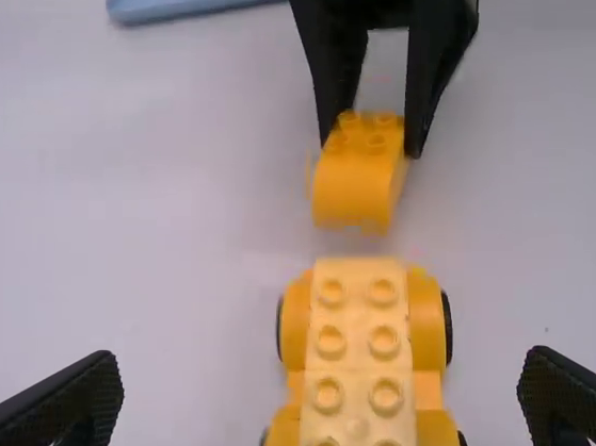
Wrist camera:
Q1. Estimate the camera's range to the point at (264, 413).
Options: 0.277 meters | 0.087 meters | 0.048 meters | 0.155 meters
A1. 0.155 meters

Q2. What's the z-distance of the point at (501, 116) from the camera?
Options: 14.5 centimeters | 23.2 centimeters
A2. 23.2 centimeters

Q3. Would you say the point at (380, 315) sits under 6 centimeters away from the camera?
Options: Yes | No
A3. No

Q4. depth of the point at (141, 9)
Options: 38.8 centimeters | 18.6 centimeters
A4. 38.8 centimeters

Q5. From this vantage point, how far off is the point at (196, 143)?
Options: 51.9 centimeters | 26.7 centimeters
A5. 26.7 centimeters

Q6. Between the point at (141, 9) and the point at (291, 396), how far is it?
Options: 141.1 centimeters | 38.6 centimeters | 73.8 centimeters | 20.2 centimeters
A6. 38.6 centimeters

